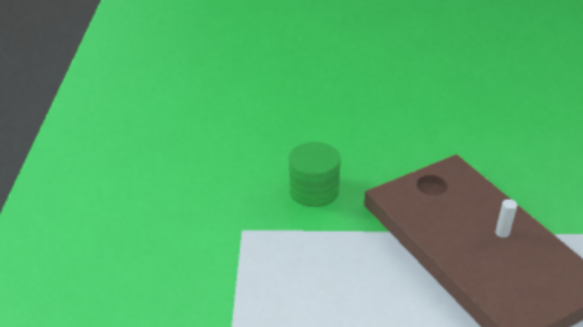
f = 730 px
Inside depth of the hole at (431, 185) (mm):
5
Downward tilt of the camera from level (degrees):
40
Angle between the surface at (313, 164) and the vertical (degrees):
90
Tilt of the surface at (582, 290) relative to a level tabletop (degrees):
0
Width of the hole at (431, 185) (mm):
18
